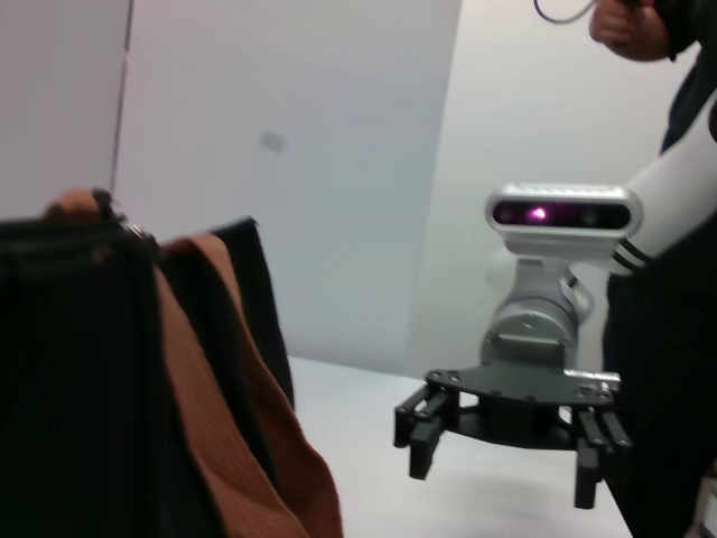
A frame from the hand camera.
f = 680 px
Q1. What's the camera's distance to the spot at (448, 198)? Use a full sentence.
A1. The distance between the lens and the spot at (448, 198) is 173.6 centimetres.

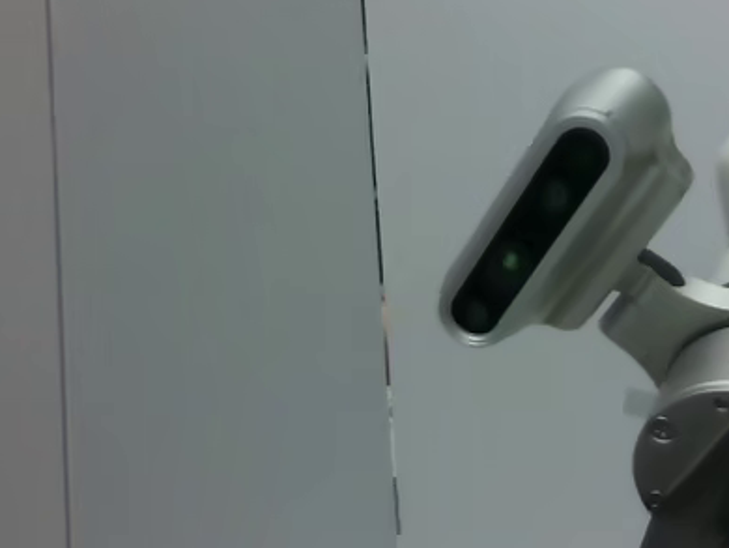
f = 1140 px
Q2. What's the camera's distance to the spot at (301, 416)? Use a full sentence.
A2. The distance between the lens and the spot at (301, 416) is 75.6 centimetres.

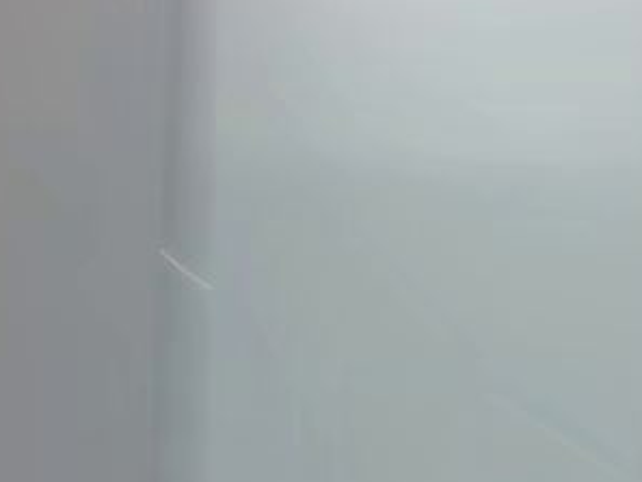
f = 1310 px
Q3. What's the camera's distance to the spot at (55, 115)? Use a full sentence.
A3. The distance between the lens and the spot at (55, 115) is 79.3 centimetres.

